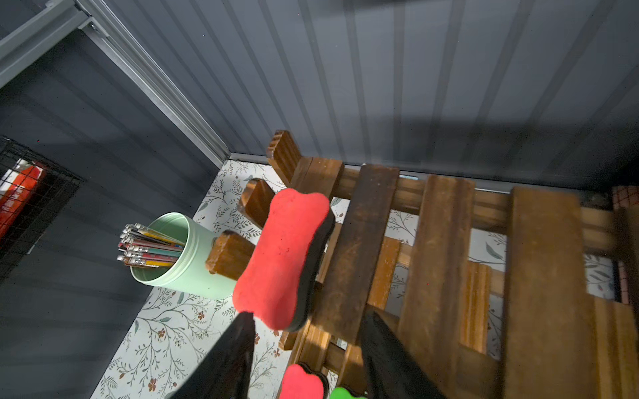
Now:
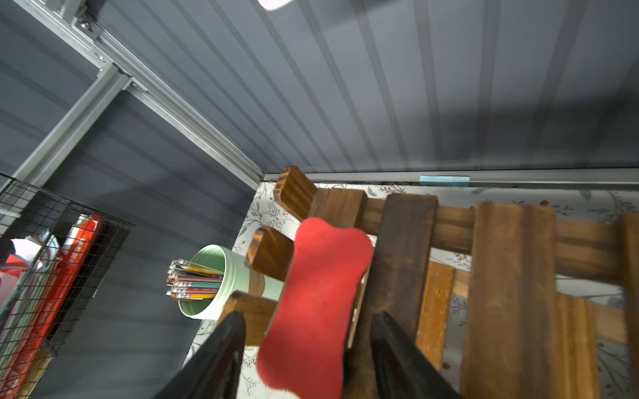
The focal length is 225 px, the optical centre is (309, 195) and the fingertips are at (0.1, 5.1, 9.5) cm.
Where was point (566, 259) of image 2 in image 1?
[478, 216]
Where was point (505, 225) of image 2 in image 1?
[444, 191]
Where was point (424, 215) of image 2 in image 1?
[389, 182]
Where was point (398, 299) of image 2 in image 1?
[364, 242]
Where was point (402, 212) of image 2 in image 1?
[372, 179]
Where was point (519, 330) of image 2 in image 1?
[445, 257]
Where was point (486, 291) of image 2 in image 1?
[427, 234]
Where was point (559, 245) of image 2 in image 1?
[475, 206]
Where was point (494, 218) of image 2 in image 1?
[438, 186]
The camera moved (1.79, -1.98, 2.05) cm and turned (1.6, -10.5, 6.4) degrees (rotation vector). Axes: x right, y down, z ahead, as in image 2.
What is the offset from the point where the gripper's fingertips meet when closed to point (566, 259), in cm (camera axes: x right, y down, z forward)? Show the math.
Same point in image 1: (478, 216)
Lens distortion: small
Corrected for the turn = (478, 216) rotated by (-1.6, 10.5, -6.4) degrees = (556, 202)
Shift in y = 202 − 259 = -57 px
Pixels from centre = 202 − 195 = 7 px
Depth = (focal length × move down − pixels from centre × move ahead) / shift = (225 × (-1.98) − 7 × 2.05) / (-57) = (-445.5 − 14.35) / (-57) = -459.85 / (-57) = 8.1 cm
Right of the camera = (x − centre x) × depth / focal length = (566 − 309) × 8.1 / 225 = 9.3 cm
Down from the camera = (y − centre y) × depth / focal length = (259 − 195) × 8.1 / 225 = 2.3 cm
Offset = (right, down, depth) − fingertips = (9.3, 2.3, 8.1) − (0.1, 5.1, 9.5) = (9.2, -2.8, -1.4) cm
Between the fingers? no
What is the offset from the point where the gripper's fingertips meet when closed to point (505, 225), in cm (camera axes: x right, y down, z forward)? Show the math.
Same point in image 1: (444, 191)
Lens distortion: small
Corrected for the turn = (444, 191) rotated by (-1.6, 10.5, -6.4) degrees = (506, 177)
Shift in y = 177 − 225 = -48 px
Pixels from centre = 177 − 195 = -18 px
Depth = (focal length × move down − pixels from centre × move ahead) / shift = (225 × (-1.98) − (-18) × 2.05) / (-48) = (-445.5 − (-36.9)) / (-48) = -408.6 / (-48) = 8.5 cm
Right of the camera = (x − centre x) × depth / focal length = (505 − 309) × 8.5 / 225 = 7.4 cm
Down from the camera = (y − centre y) × depth / focal length = (225 − 195) × 8.5 / 225 = 1.1 cm
Offset = (right, down, depth) − fingertips = (7.4, 1.1, 8.5) − (0.1, 5.1, 9.5) = (7.3, -4.0, -1.0) cm
Between the fingers? no
